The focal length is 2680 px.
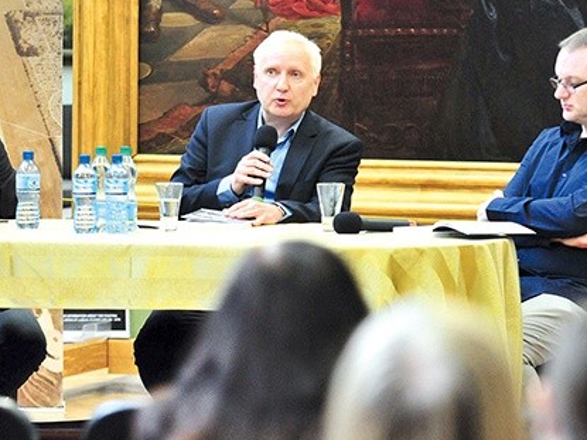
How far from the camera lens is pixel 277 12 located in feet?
43.5

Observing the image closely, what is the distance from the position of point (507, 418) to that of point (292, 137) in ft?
23.3

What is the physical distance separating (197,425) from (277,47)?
6.43 metres

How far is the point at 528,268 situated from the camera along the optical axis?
9.31 meters

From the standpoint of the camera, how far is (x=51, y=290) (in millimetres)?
8004

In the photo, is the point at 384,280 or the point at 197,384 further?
the point at 384,280

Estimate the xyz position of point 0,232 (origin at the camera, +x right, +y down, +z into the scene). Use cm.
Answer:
(-92, 4, 837)

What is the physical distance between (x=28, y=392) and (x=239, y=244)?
331cm

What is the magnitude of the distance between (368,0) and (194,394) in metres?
9.92

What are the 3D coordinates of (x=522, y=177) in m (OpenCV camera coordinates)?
(0.83, -0.15, 9.75)

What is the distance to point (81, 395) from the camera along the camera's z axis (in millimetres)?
12412

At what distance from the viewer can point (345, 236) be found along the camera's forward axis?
327 inches

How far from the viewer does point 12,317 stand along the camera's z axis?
9441 millimetres

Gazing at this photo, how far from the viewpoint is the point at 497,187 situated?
12.9 metres

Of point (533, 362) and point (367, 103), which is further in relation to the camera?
point (367, 103)

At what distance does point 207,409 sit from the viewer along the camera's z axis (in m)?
3.22

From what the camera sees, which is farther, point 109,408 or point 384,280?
point 384,280

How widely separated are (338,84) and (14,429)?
8.82m

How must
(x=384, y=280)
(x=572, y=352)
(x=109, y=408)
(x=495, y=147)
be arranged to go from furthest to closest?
(x=495, y=147)
(x=384, y=280)
(x=109, y=408)
(x=572, y=352)

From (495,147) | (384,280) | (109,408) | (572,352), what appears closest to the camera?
(572,352)

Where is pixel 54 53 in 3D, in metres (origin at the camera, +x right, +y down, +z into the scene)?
(-1.04, -0.72, 11.61)

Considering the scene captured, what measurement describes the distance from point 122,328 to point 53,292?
199 inches

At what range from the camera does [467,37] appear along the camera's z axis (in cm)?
1294
